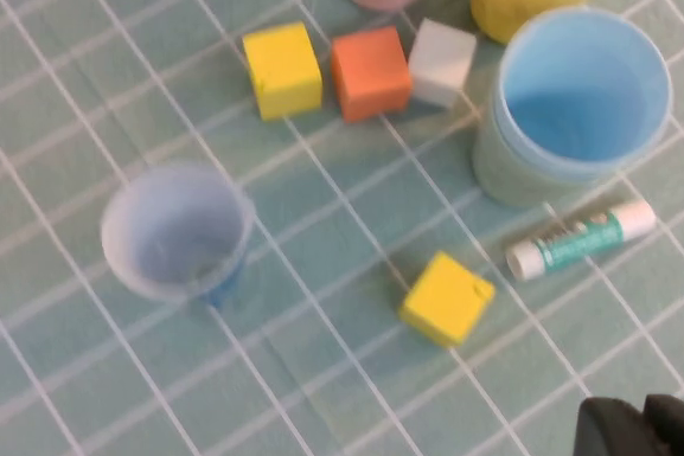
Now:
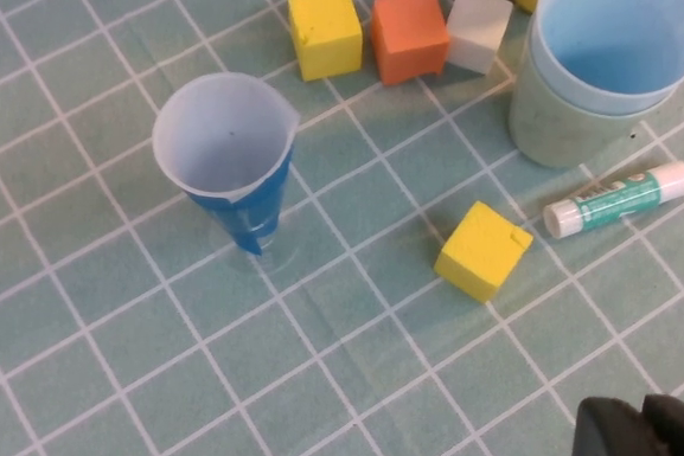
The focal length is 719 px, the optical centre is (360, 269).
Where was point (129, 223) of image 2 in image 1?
[84, 278]
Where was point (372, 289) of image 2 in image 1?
[335, 337]
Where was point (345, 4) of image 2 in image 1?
[303, 45]
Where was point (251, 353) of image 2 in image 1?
[214, 407]
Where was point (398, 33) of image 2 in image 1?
[359, 76]
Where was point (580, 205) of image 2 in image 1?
[542, 250]
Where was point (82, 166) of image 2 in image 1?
[32, 218]
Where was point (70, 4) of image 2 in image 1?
[11, 40]
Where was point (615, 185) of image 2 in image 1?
[577, 227]
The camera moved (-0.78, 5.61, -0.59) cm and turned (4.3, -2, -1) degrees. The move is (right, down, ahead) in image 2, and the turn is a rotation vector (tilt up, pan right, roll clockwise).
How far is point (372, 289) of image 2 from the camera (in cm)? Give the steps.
In image 1: (335, 337)
Lens distortion: small
Without the rotation = (335, 337) rotated by (-4.3, 2, 1) degrees = (358, 392)
Disparity in y = 392 - 289 = 103 px
Pixels from centre = 392 - 269 = 123 px
Depth = (focal length * move down - pixels from centre * move ahead) / disparity = (719 * 5.61 - 123 * (-0.59)) / 103 = (4033.59 - (-72.57)) / 103 = 4106.16 / 103 = 39.9 cm
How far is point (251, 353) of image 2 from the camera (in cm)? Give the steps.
In image 1: (214, 407)
Lens distortion: small
Without the rotation = (214, 407) rotated by (-4.3, 2, 1) degrees = (235, 460)
Disparity in y = 460 - 353 = 107 px
Pixels from centre = 460 - 269 = 191 px
Depth = (focal length * move down - pixels from centre * move ahead) / disparity = (719 * 5.61 - 191 * (-0.59)) / 107 = (4033.59 - (-112.69)) / 107 = 4146.28 / 107 = 38.8 cm
